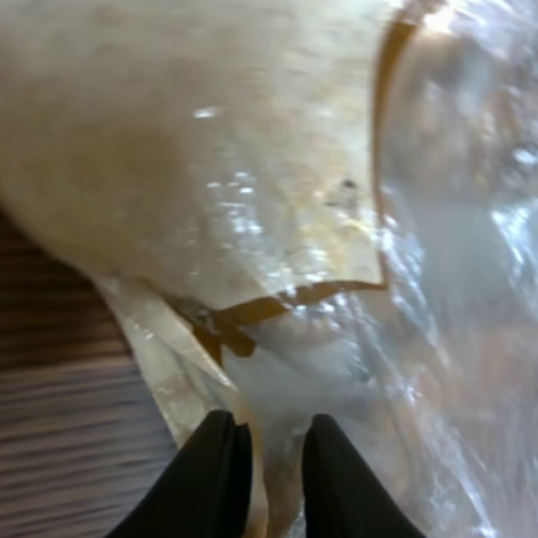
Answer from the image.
<question>Please tell me the depth of the bag at 396,204 as seen from the camera. Answer in mm. Just the number.</question>
<answer>116</answer>
<question>To point my fingers straight at the bag at 396,204, up or down in my image?</question>
<answer>up</answer>
<question>You're trying to reach the bag at 396,204. Move left or right?</question>
<answer>right</answer>
